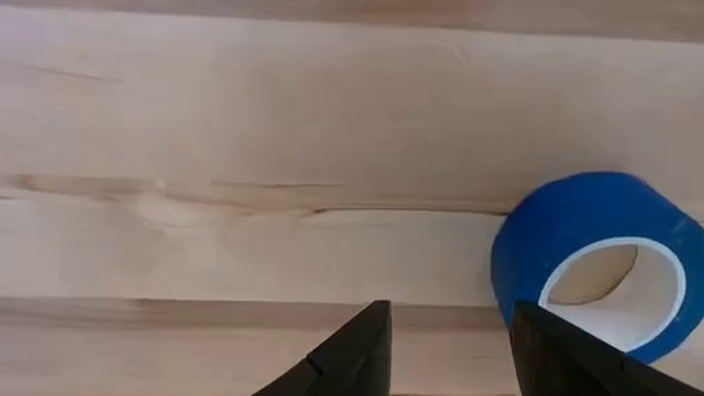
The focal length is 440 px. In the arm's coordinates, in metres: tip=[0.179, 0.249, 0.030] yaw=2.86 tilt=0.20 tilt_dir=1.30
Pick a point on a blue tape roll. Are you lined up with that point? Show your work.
Blue tape roll: at (593, 211)
Where the gripper would land: (448, 229)
Error right in the image ≈ 0.039 m
Error up in the image ≈ 0.016 m
Image right, in the arm's axes = (cos(yaw), sin(yaw)) = (cos(2.86), sin(2.86)) = (-0.961, 0.278)
Image up, in the arm's axes = (-sin(yaw), cos(yaw)) = (-0.278, -0.961)
Move = error right * image right + error up * image up = 0.039 * (-0.961, 0.278) + 0.016 * (-0.278, -0.961) = (-0.042, -0.005) m
Goal = tip + move = (0.179, 0.249) + (-0.042, -0.005) = (0.137, 0.244) m
Length of the move = sqrt((-0.042)^2 + (-0.005)^2) = 0.042 m
Lined up (within 0.02 m)? 0.042 >= 0.02, so no
